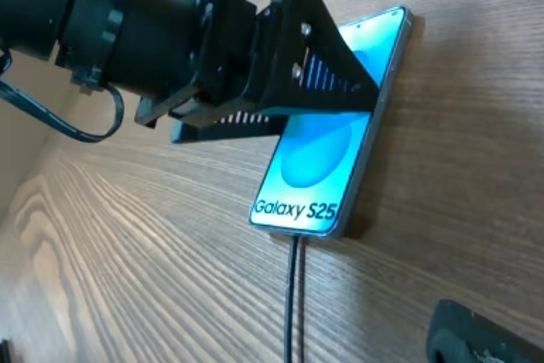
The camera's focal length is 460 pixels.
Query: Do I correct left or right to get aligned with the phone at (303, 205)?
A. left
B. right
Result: B
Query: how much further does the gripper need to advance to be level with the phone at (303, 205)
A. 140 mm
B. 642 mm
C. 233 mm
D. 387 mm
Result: A
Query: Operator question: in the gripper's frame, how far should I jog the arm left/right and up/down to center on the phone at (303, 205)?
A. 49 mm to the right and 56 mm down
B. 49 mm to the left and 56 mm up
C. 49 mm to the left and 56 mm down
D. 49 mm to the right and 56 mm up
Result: A
